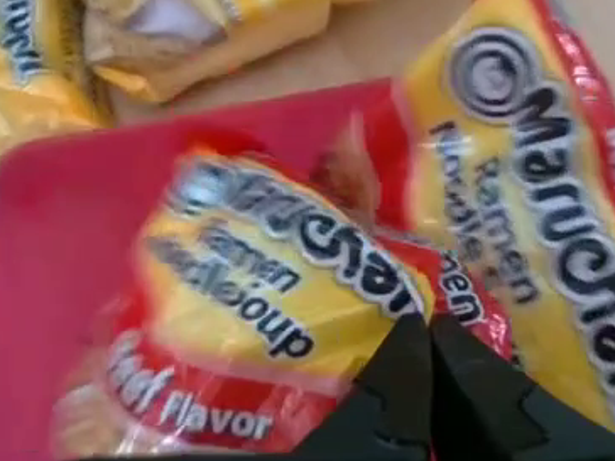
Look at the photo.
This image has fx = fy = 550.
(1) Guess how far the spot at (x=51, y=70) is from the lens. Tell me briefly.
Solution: Its depth is about 9 in.
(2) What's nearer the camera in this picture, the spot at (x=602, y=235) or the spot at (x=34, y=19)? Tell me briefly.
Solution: The spot at (x=602, y=235), it seems.
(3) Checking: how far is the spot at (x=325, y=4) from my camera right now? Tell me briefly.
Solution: 9 in from the camera.
